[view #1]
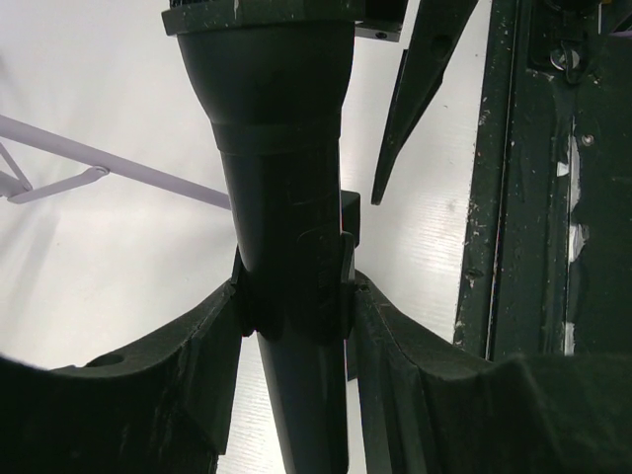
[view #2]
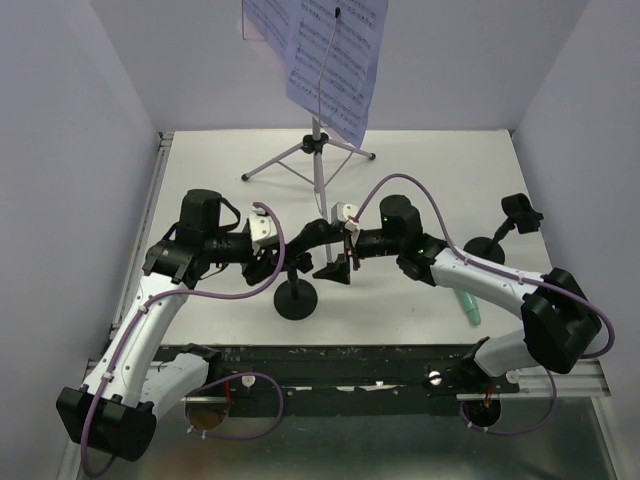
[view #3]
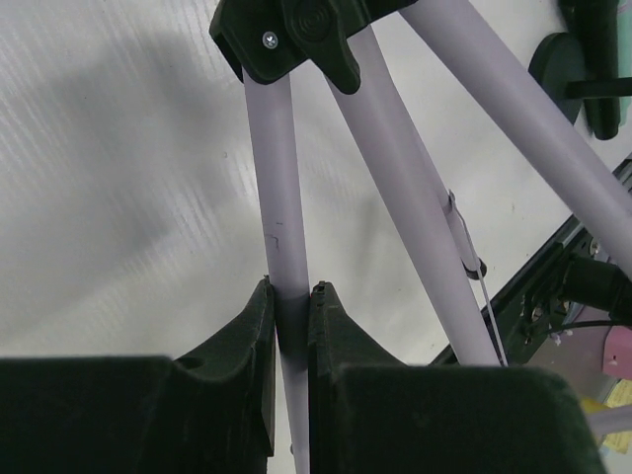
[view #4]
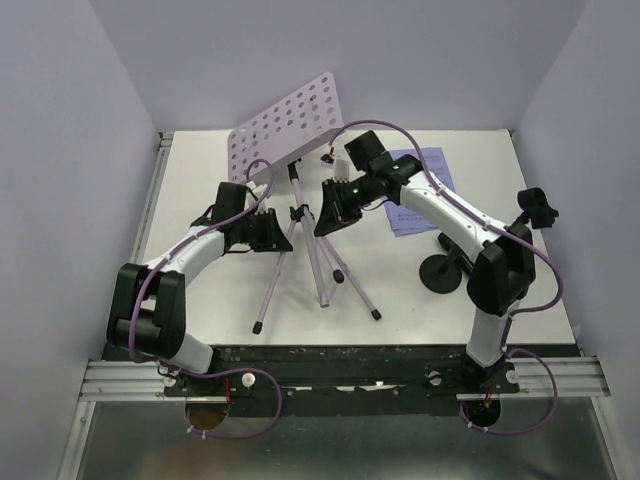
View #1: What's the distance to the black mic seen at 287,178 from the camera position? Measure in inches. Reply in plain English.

From the lens, the black mic seen at 287,178 is about 4.1 inches away.

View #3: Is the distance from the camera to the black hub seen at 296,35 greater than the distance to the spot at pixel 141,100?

No

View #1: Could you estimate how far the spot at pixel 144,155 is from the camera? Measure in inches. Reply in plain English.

From the lens, the spot at pixel 144,155 is about 16.6 inches away.

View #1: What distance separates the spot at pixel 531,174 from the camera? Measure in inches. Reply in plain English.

The camera is separated from the spot at pixel 531,174 by 15.5 inches.

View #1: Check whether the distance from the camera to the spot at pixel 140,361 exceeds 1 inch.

Yes

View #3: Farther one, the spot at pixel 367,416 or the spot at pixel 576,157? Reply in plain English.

Of the spot at pixel 367,416 and the spot at pixel 576,157, the more distant from the viewpoint is the spot at pixel 576,157.

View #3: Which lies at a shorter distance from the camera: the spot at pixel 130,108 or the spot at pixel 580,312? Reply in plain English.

Out of the spot at pixel 130,108 and the spot at pixel 580,312, closest to the camera is the spot at pixel 130,108.

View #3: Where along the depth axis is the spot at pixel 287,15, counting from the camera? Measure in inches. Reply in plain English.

The scene depth at the spot at pixel 287,15 is 3.5 inches.

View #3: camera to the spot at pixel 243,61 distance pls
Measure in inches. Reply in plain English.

From the lens, the spot at pixel 243,61 is about 3.9 inches away.

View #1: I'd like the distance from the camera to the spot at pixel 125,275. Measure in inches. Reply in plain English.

The picture puts the spot at pixel 125,275 at a depth of 15.2 inches.

